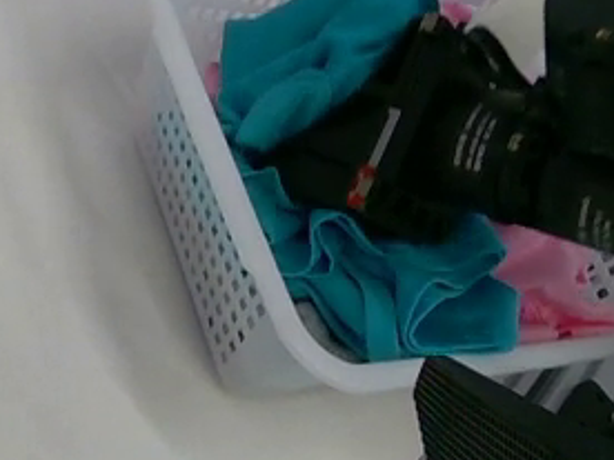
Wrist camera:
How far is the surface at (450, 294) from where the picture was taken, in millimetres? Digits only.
428

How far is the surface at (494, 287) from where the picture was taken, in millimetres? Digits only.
443

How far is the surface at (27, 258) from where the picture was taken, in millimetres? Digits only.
428

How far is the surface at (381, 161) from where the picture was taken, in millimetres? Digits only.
419

